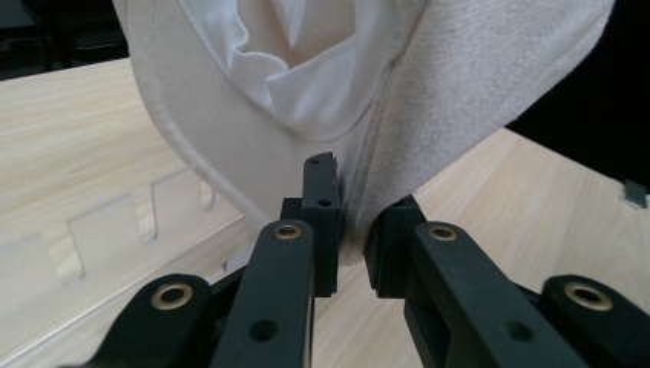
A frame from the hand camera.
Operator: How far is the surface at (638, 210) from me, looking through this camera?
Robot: roughly 352 mm
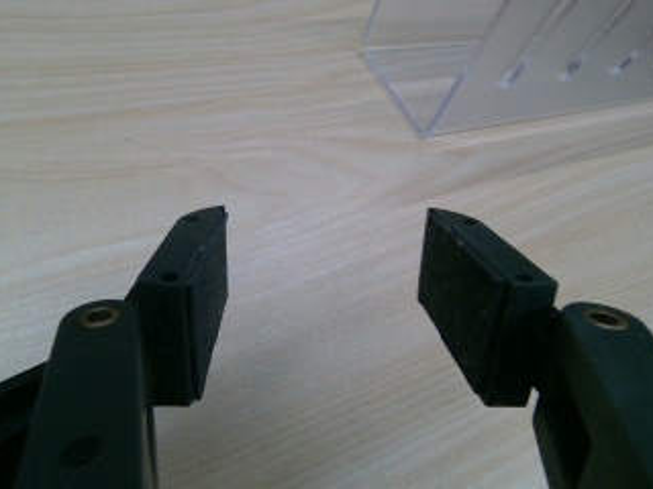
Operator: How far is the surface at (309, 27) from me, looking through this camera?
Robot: roughly 239 mm
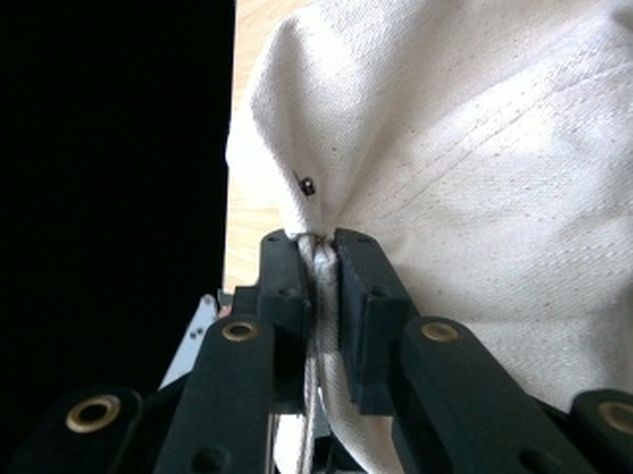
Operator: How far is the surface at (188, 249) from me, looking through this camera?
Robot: roughly 1202 mm
